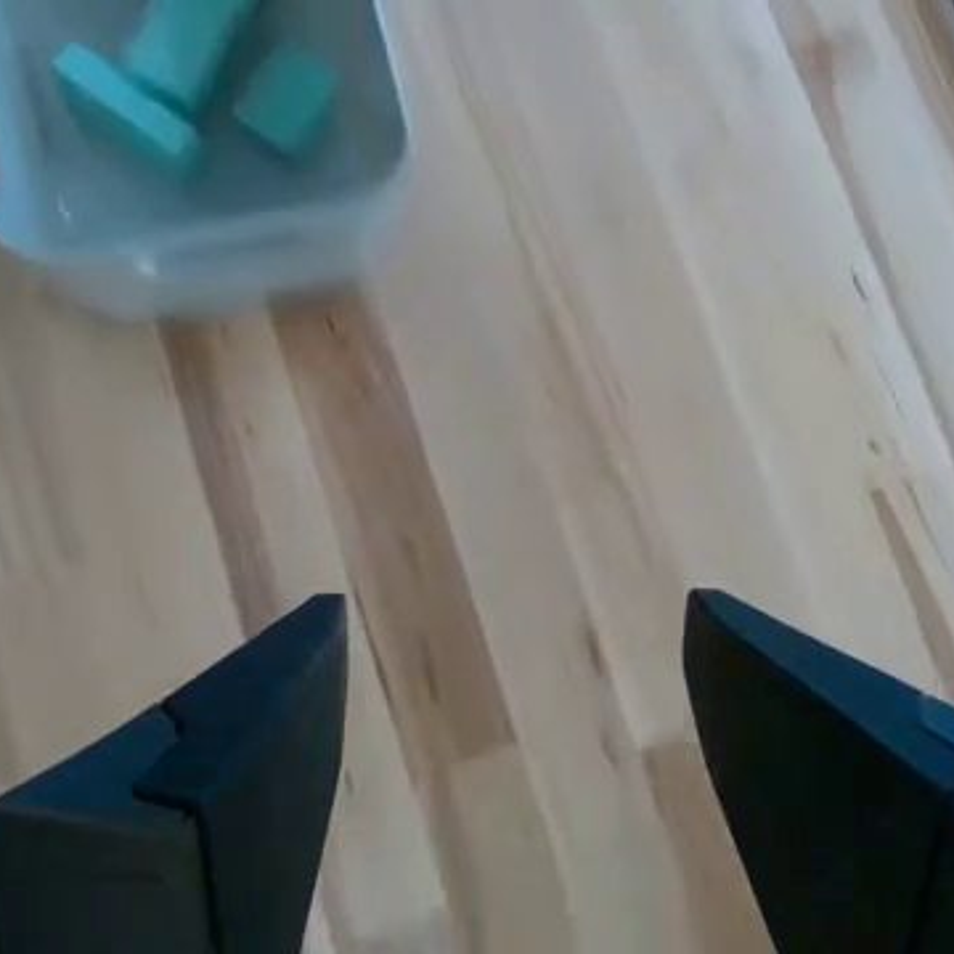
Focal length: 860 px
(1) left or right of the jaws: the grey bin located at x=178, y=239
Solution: Left.
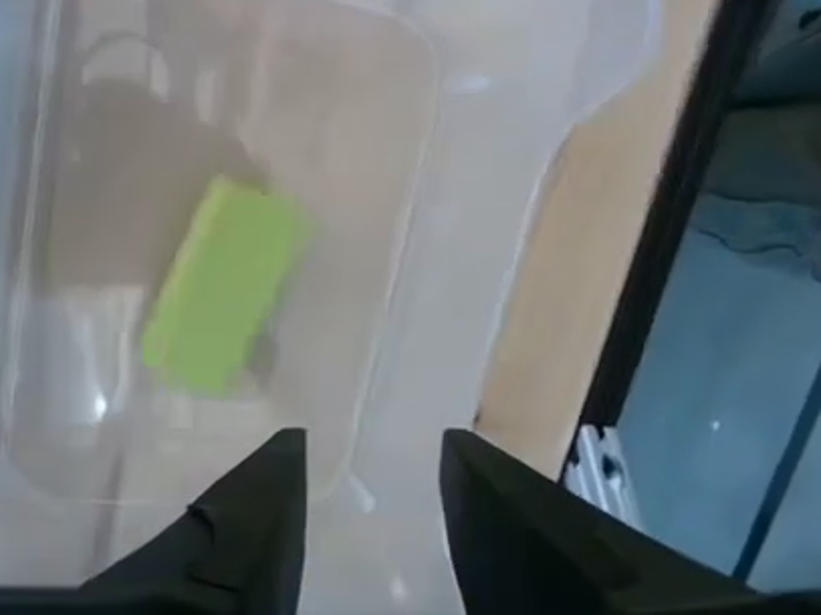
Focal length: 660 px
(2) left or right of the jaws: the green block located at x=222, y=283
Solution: Left.
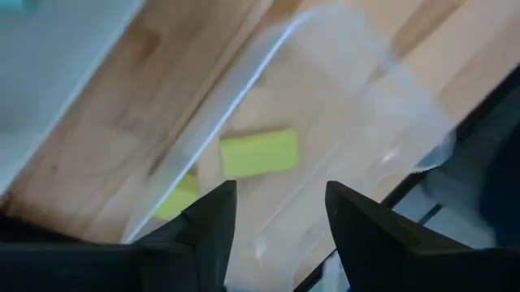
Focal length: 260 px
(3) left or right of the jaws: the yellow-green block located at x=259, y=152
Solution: Left.
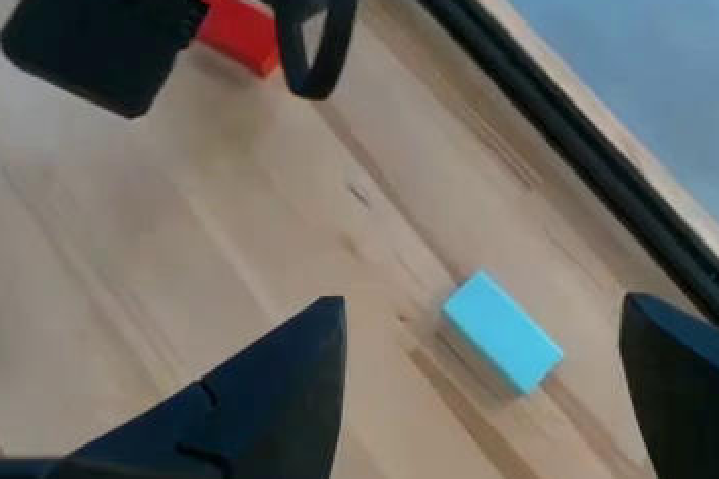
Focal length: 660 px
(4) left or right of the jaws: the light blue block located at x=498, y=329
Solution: Right.
